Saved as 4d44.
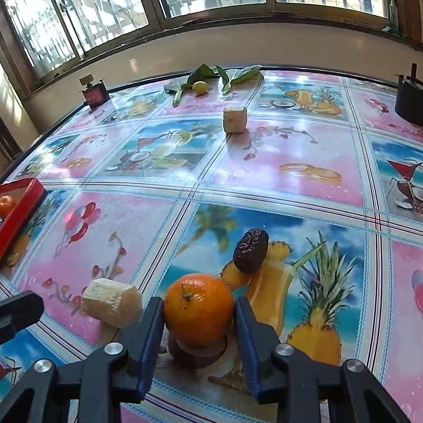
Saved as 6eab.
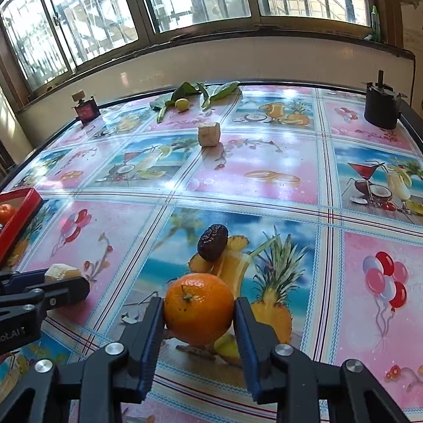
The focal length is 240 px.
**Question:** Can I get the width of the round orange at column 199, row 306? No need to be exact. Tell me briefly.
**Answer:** My estimate is 3cm.

